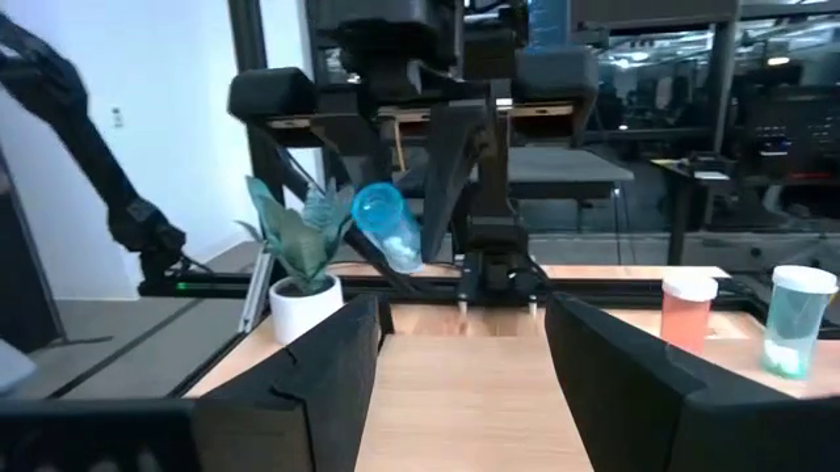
Operator: If a marble started at the pink bottle at pixel <684, 308> and rolled straight toward the right edge of the photo, would it cross the photo's centre line? Answer in JSON.
Robot: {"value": "no"}
Operator: Reading the camera's view from left to right, is the gripper reached before the pink bottle at pixel <684, 308>? Answer in JSON.
Robot: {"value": "yes"}
